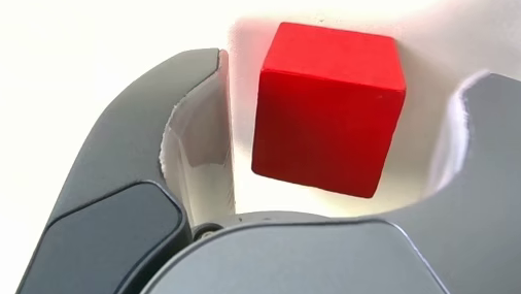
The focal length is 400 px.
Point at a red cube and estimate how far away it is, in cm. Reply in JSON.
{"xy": [330, 111], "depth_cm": 11.5}
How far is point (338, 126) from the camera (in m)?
0.116
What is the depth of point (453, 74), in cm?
13.6
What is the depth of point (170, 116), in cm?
8.9
